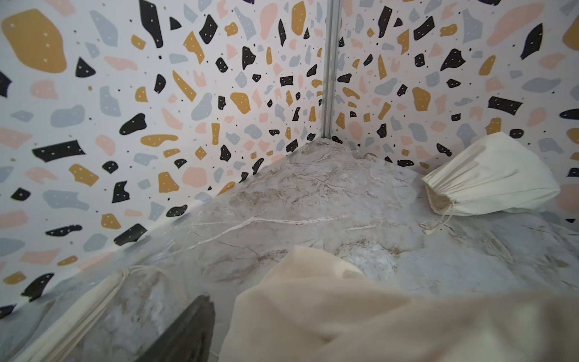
How far is it, along the gripper's heading, from the fingertips to the drawstring at column 427, row 229, in cm? -> 26.5 centimetres
Is the drawstring at column 427, row 229 found on the right side of the jaws from the camera's view? Return a boolean. -> true
